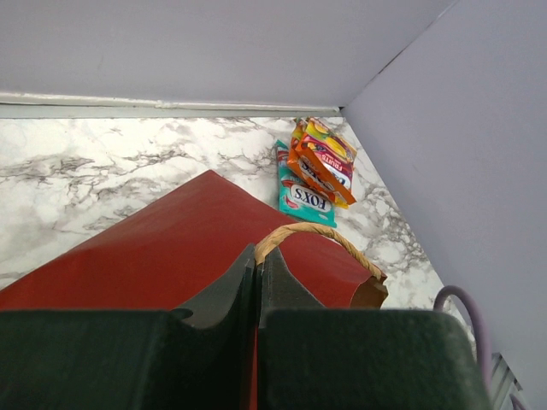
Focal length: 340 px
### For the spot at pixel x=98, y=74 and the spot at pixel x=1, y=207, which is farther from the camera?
the spot at pixel x=98, y=74

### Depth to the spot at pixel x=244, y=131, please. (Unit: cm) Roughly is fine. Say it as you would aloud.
sixty-six centimetres

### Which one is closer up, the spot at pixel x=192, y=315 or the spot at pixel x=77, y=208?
the spot at pixel x=192, y=315

